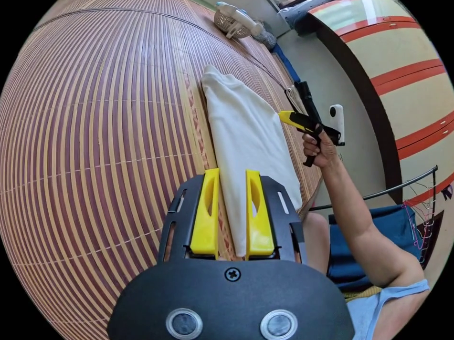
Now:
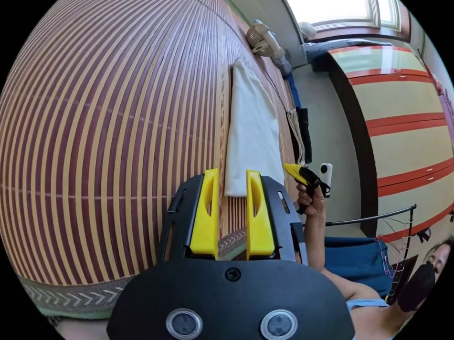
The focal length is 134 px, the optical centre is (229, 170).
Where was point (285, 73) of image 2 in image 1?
[270, 46]
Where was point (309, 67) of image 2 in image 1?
[293, 33]
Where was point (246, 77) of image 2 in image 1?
[222, 89]
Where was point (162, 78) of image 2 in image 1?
[108, 175]
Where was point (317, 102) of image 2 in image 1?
[314, 68]
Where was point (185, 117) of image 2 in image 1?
[156, 205]
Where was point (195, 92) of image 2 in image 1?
[157, 161]
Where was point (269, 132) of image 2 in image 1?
[269, 139]
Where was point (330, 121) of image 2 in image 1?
[333, 85]
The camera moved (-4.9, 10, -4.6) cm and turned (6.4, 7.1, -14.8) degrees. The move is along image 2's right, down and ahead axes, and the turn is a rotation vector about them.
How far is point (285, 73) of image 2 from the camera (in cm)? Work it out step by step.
Same point in image 1: (270, 46)
Lens distortion: too large to triangulate
Depth by eye ≈ 138.2 cm
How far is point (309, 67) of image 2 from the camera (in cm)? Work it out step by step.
Same point in image 1: (293, 33)
Lens distortion: too large to triangulate
Depth by eye ≈ 147.7 cm
